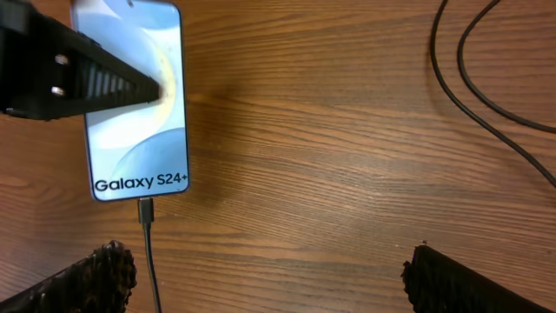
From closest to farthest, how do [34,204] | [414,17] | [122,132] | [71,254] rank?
[122,132], [414,17], [71,254], [34,204]

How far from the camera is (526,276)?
0.254 m

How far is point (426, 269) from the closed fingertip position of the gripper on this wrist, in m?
0.048

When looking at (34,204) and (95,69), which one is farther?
(34,204)

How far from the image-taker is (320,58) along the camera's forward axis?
0.345 m

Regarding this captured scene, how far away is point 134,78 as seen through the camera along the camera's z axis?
202 mm

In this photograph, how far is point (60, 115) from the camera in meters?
0.183

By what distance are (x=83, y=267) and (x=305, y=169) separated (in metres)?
0.265

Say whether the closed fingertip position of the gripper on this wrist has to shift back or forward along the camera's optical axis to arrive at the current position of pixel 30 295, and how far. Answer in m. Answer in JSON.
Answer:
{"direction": "back", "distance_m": 0.034}

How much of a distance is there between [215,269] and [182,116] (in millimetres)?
192

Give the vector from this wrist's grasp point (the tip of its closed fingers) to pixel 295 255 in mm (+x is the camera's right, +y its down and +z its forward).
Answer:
(23, 75, 215)

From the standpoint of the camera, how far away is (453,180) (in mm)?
284

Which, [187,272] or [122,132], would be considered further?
[187,272]

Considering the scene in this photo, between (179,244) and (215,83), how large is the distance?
0.698 ft

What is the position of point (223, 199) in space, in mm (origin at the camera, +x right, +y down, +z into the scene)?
(-63, 54, 343)

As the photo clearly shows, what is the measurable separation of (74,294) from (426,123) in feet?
1.052

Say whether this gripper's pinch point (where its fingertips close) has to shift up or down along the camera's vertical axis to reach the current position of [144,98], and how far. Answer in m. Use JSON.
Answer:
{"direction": "up", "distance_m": 0.077}

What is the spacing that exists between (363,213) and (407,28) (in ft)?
0.716

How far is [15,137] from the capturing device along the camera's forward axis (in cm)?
45.7

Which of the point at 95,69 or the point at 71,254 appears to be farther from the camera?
the point at 71,254

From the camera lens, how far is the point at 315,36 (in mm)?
351

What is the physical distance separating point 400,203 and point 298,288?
140mm

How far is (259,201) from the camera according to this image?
33.1 cm

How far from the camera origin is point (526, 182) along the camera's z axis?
0.267m

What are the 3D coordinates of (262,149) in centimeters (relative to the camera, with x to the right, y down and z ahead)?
(-1.5, -0.7, 34.2)

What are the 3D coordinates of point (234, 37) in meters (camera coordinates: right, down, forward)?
(-0.056, -0.160, 0.382)

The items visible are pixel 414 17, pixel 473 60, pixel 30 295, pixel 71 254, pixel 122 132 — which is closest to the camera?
pixel 30 295
